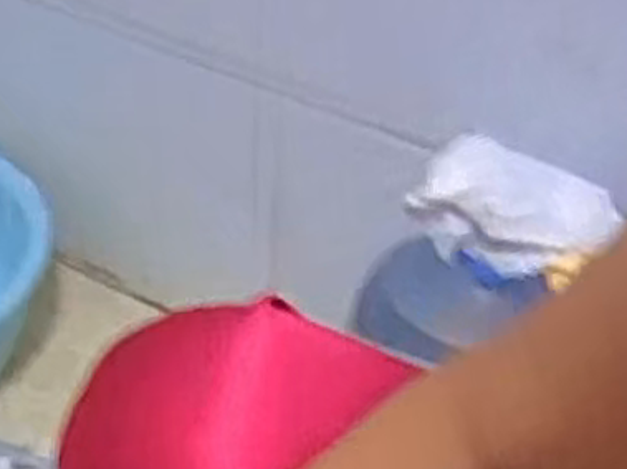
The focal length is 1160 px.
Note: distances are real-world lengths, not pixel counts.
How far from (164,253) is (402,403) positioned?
900mm

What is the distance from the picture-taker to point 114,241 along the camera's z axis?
1271 mm

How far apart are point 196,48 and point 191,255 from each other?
0.906ft

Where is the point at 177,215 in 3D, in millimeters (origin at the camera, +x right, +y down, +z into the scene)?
(-136, -19, 1160)

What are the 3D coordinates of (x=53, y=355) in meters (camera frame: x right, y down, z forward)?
(-0.254, 0.119, 1.140)

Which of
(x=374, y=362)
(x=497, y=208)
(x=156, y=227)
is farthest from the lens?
(x=156, y=227)

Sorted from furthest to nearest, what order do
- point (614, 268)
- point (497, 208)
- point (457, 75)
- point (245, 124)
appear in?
point (245, 124) → point (457, 75) → point (497, 208) → point (614, 268)

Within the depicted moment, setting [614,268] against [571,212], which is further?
[571,212]

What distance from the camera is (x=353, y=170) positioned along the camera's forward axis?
90.9 centimetres

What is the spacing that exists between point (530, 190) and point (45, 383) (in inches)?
23.03

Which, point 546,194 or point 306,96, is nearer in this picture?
point 546,194

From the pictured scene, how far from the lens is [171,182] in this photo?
114.3 cm

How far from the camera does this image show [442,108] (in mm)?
869

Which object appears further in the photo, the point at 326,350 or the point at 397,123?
the point at 397,123

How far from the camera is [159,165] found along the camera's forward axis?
114.3 centimetres

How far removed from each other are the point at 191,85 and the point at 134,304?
0.922 feet

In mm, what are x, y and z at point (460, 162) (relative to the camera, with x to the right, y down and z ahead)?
(91, -44, 709)

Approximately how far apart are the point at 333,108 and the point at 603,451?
0.611 meters

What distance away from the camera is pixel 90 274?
118.2cm

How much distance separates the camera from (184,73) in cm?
100.8

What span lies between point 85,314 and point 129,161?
162mm

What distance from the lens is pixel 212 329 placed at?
0.418 meters

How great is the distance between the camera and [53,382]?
111.2cm
